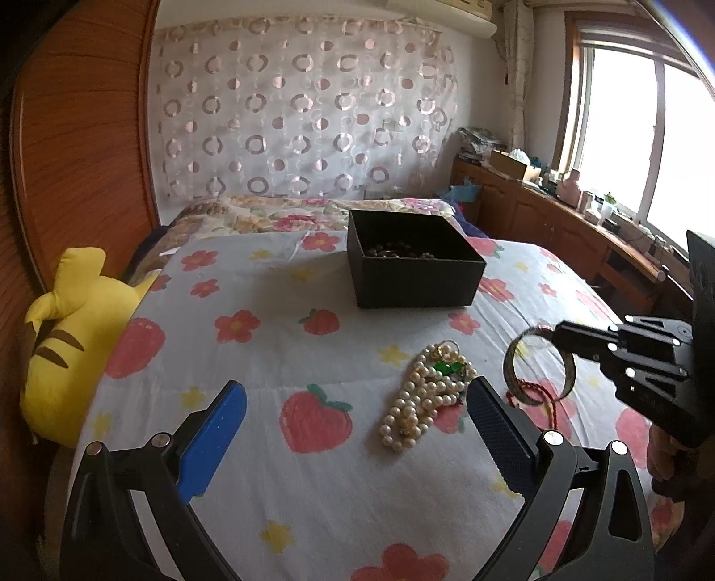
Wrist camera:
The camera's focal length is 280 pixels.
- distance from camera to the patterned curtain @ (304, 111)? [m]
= 1.544
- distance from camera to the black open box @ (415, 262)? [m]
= 0.239
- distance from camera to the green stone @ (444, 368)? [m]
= 0.210
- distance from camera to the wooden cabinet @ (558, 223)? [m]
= 1.169
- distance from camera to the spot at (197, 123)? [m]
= 1.371
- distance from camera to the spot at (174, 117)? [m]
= 1.274
